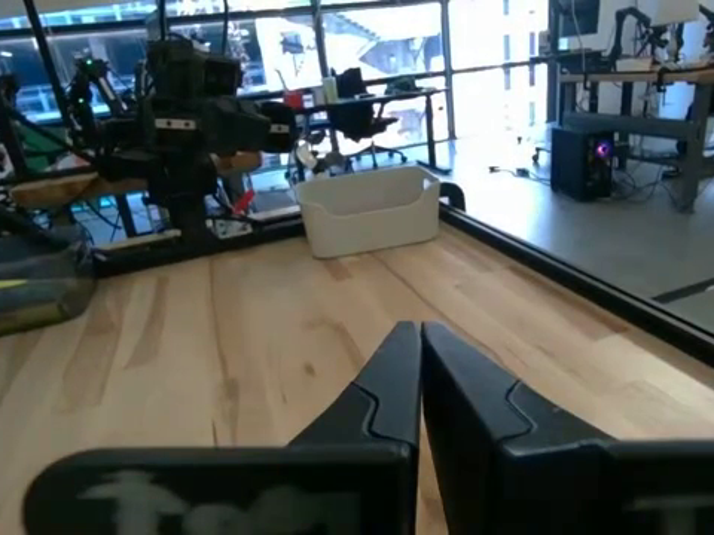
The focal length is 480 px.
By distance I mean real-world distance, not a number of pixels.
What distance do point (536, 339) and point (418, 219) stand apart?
29.2 centimetres

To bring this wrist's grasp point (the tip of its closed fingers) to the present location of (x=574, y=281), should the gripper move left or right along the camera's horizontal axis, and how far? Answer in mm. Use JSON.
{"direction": "right", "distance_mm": 209}

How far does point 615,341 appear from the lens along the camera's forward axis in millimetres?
399

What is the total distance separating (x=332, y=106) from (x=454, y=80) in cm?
151.9

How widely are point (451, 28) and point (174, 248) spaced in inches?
182.75

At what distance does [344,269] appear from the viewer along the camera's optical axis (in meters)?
0.62

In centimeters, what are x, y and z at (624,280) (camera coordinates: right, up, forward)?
(125.8, -5.9, 221.3)

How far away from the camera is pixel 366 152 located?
4.51m

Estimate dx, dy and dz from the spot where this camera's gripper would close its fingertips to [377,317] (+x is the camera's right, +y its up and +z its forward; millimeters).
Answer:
(5, -33, 383)

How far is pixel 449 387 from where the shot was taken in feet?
0.26

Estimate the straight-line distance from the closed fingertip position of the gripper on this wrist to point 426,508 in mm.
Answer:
209

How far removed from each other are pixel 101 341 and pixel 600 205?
3.35 meters

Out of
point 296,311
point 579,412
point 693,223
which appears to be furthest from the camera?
point 693,223

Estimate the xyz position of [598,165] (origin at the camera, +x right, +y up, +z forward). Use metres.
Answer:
(1.692, 0.713, 3.291)

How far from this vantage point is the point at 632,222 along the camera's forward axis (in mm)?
2884

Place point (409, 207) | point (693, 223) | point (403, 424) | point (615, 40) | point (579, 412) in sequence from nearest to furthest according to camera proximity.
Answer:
point (403, 424), point (579, 412), point (409, 207), point (693, 223), point (615, 40)

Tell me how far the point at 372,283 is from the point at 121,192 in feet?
4.38

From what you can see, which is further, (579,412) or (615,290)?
(615,290)

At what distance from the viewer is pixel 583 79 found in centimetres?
348.2

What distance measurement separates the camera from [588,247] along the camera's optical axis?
2.62m

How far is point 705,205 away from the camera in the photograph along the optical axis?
2.96m

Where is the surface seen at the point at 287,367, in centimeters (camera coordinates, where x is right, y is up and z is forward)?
(-6.0, -8.8, 43.0)

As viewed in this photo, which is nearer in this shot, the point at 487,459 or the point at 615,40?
the point at 487,459

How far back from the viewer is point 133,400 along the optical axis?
16.32 inches

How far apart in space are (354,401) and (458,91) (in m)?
5.12

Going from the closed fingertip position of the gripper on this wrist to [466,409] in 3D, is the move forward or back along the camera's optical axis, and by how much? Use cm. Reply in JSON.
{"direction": "back", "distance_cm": 3.7}

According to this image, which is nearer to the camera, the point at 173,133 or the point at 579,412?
the point at 579,412
